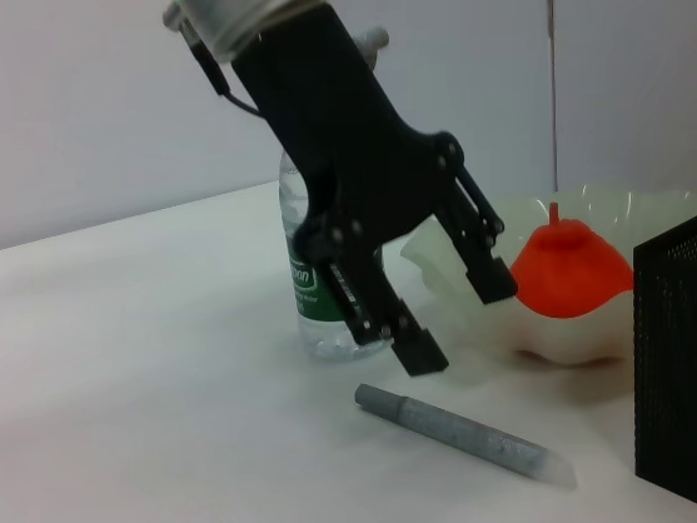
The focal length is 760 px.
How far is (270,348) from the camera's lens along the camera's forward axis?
506mm

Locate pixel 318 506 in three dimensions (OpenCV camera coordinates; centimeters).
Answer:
(-1.3, 11.1, 34.7)

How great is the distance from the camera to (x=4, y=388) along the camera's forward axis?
499mm

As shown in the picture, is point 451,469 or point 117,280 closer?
point 451,469

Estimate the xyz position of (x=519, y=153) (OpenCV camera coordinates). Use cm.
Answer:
(14.8, -9.4, 65.0)

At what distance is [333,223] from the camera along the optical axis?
11.97 inches

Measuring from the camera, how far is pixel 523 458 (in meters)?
0.345

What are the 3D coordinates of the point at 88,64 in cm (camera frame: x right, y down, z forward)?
(-27.0, -20.5, 80.1)

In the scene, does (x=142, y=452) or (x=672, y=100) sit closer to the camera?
(x=142, y=452)

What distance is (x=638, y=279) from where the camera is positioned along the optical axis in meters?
0.304

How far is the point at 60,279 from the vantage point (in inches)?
27.05

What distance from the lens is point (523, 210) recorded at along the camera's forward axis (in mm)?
561

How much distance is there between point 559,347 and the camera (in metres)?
0.407

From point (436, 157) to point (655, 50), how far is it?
0.275 meters

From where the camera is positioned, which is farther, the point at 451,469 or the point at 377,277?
the point at 451,469

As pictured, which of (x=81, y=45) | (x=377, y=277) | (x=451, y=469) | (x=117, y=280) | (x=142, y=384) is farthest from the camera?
(x=81, y=45)

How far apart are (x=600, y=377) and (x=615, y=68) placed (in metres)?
0.242

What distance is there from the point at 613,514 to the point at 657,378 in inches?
2.38

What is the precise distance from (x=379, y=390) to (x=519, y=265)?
4.61 inches

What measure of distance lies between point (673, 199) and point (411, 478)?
28.9 centimetres

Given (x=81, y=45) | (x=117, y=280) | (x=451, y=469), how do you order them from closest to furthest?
(x=451, y=469) → (x=117, y=280) → (x=81, y=45)

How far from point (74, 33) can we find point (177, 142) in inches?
6.04

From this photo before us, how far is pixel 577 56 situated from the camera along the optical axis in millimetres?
566
